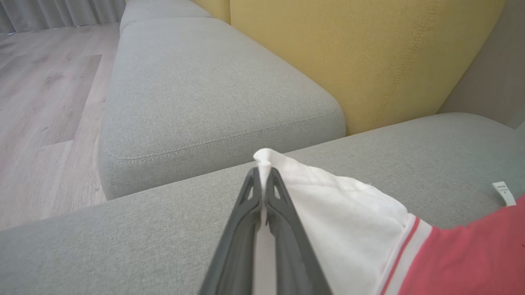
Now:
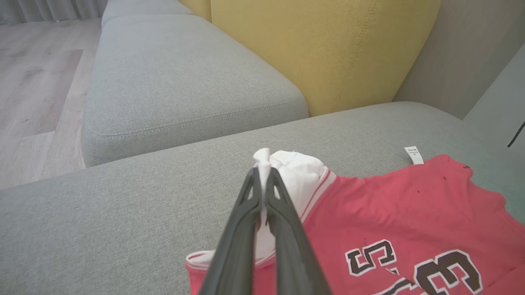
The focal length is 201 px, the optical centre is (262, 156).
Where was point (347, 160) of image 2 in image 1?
[423, 201]
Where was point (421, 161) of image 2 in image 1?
[513, 201]
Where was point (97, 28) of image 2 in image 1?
[116, 33]
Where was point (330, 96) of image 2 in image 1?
[372, 106]
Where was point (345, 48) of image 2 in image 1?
[395, 54]
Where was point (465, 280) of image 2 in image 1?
out of view
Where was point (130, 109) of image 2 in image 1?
[151, 127]
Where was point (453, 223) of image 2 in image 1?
out of view
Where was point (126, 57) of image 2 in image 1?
[145, 65]
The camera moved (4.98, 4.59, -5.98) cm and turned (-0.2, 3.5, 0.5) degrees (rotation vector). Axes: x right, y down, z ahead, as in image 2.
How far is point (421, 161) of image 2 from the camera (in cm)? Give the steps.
Same point in image 1: (513, 201)
Lens distortion: too large to triangulate
Depth by eye ~ 30.8 cm
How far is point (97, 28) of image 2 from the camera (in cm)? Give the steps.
Same point in image 1: (116, 33)
Lens distortion: too large to triangulate
Depth by eye ~ 208.9 cm
